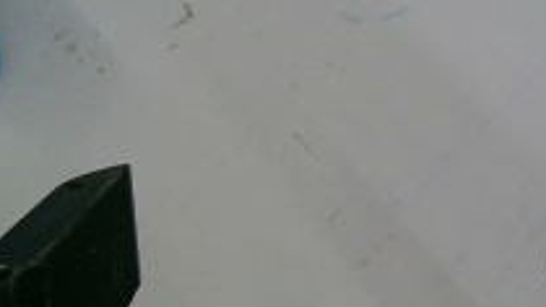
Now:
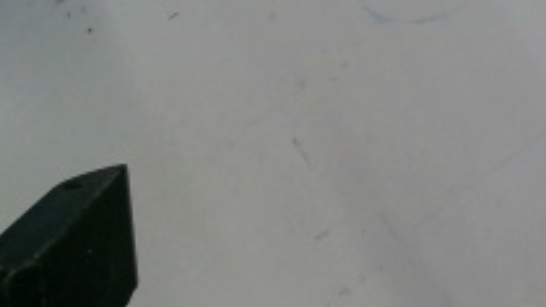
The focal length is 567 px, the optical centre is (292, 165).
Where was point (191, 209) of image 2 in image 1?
[210, 211]
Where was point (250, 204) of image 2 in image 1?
[264, 198]
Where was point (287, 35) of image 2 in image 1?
[274, 46]
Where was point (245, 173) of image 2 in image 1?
[255, 171]
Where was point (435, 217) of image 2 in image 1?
[434, 183]
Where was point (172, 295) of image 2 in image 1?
[204, 293]
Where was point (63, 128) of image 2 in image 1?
[86, 158]
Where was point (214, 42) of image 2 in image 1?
[211, 63]
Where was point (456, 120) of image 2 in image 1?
[436, 95]
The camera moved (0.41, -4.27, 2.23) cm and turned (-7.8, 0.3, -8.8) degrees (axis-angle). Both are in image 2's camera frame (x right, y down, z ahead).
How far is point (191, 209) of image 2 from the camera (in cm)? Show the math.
In image 1: (210, 211)
Lens distortion: small
Corrected for the turn = (210, 211) rotated by (7.8, -0.3, 8.8) degrees = (207, 121)
Shift in y = 121 − 209 = -88 px
Pixels from centre = 121 − 165 = -44 px
Depth = (focal length × move down − pixels from centre × move ahead) / shift = (567 × (-4.27) − (-44) × 2.23) / (-88) = (-2421.09 − (-98.12)) / (-88) = -2322.97 / (-88) = 26.4 cm
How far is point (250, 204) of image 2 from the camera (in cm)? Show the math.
In image 1: (264, 198)
Lens distortion: small
Corrected for the turn = (264, 198) rotated by (7.8, -0.3, 8.8) degrees = (262, 116)
Shift in y = 116 − 204 = -88 px
Pixels from centre = 116 − 165 = -49 px
Depth = (focal length × move down − pixels from centre × move ahead) / shift = (567 × (-4.27) − (-49) × 2.23) / (-88) = (-2421.09 − (-109.27)) / (-88) = -2311.82 / (-88) = 26.3 cm
